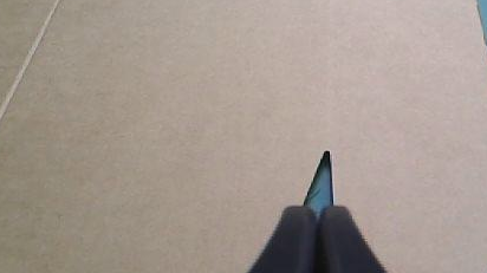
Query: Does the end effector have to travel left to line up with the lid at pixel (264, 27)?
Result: Yes
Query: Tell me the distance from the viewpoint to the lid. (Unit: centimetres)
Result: Around 38 cm
